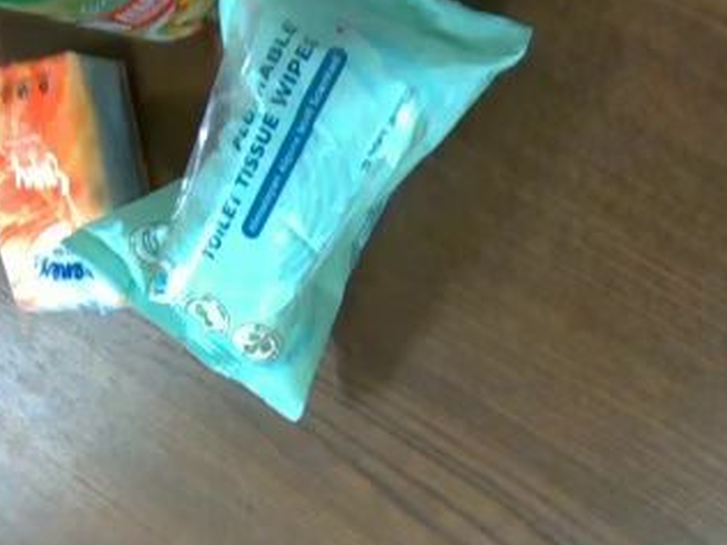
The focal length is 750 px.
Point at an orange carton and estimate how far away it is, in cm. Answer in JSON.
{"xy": [42, 109], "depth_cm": 21.6}
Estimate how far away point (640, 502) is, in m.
0.212
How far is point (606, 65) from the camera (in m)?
0.188
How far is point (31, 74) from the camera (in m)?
0.216
